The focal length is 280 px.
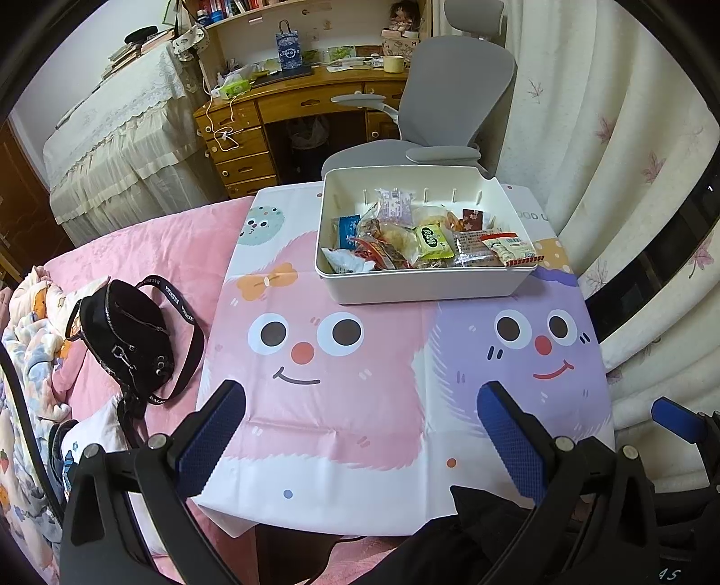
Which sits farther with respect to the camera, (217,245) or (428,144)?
(428,144)

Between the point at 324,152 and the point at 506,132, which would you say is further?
the point at 324,152

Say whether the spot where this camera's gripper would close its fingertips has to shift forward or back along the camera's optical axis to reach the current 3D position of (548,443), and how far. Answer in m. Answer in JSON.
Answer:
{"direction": "back", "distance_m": 0.066}

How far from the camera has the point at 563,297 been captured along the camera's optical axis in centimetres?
40.0

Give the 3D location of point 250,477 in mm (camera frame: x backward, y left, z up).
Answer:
(-305, 147, -235)

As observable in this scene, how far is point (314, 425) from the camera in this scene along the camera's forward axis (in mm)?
340

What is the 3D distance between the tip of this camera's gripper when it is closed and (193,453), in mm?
83

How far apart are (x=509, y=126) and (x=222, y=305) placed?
80.2cm

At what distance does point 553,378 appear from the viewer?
0.335 meters

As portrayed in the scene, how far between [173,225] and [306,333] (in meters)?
0.734

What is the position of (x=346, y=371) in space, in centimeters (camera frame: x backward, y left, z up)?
(-37.4, 1.7, -9.2)

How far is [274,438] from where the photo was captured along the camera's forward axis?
0.333 meters

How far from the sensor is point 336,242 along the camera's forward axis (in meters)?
0.480

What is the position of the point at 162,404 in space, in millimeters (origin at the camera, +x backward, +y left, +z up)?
(-481, 442, -224)

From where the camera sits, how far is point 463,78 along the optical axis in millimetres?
609

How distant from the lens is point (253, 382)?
14.72 inches

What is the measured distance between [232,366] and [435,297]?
0.327m

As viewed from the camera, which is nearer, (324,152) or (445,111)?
(445,111)

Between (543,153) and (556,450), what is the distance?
70.5 centimetres

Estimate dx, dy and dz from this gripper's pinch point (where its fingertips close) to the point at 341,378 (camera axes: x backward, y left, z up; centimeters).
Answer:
(-23.9, 2.4, -6.5)

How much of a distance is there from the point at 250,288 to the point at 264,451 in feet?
0.894

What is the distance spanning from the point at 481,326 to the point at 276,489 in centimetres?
37.4

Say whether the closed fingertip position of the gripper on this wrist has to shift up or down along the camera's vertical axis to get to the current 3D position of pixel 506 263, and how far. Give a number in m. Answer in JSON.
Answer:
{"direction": "up", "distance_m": 0.089}

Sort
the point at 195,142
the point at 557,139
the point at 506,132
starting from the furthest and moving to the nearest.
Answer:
the point at 195,142, the point at 506,132, the point at 557,139

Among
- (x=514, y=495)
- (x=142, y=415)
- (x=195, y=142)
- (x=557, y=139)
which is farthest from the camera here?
(x=195, y=142)

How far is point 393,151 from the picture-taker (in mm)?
986

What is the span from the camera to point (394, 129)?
113.7cm
